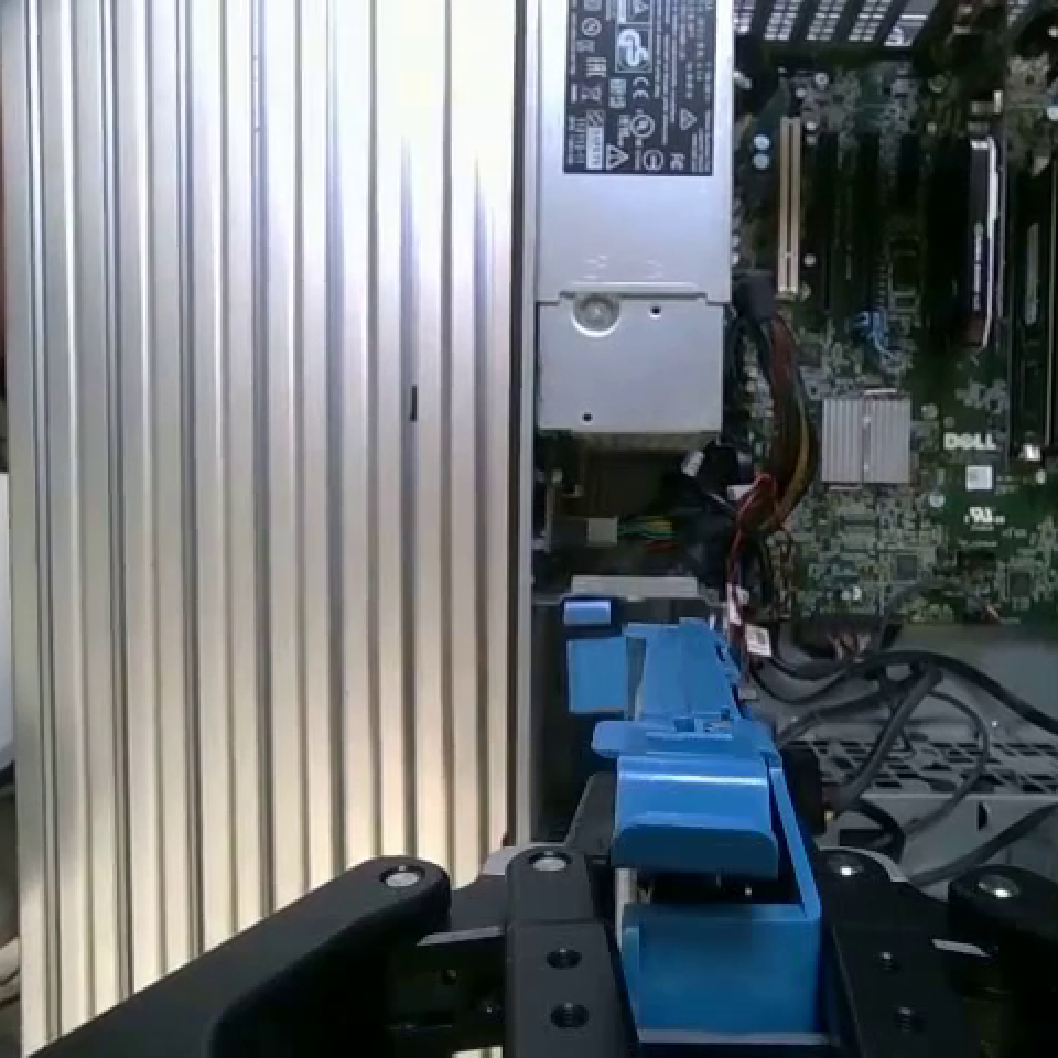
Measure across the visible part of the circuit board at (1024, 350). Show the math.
Physical size ≈ 28.3 cm
Endpoints: (1019, 60), (1030, 622)
Size in the image = √((1030 - 1019)² + (622 - 60)²) = 562 px
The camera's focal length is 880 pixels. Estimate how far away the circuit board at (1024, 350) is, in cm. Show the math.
Depth = focal length · physical size / size in the image = 880 · 28.3 / 562 = 44.3 cm
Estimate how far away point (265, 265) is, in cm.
45.0
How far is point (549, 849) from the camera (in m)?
0.118
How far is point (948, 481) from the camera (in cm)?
44.3
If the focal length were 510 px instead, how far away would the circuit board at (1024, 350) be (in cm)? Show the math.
Depth = focal length · physical size / size in the image = 510 · 28.3 / 562 = 25.7 cm
